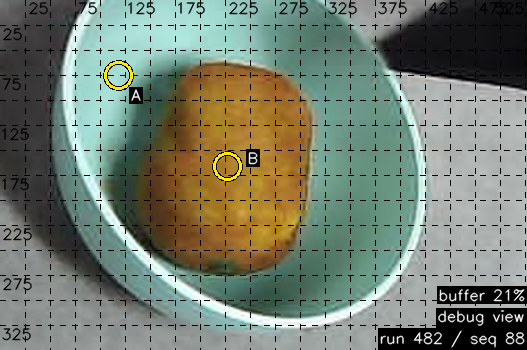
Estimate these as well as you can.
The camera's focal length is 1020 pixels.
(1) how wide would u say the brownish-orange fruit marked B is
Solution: 51 millimetres
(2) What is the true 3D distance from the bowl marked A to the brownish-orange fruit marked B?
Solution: approx 55 millimetres
